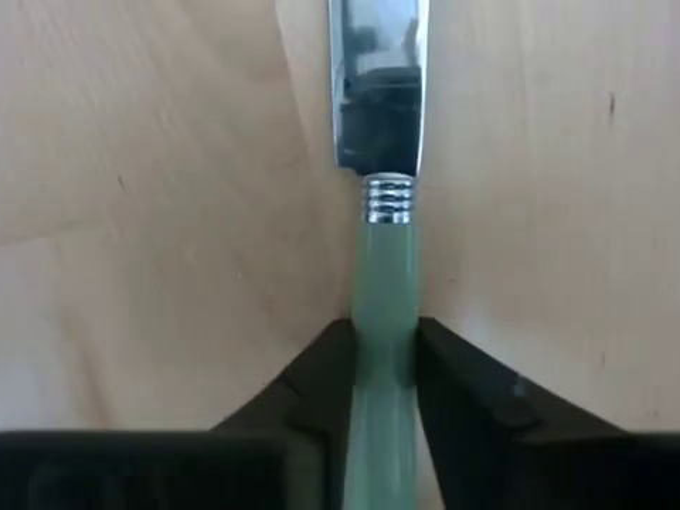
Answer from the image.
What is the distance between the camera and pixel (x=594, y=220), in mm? ~91 mm.
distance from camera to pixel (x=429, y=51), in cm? ~8.0 cm.
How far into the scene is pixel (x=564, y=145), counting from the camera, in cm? ~8.7 cm.
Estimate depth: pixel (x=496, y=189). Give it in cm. ~8.8 cm.
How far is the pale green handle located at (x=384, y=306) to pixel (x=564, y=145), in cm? ~4.6 cm.
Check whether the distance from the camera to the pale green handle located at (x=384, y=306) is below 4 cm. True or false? False.
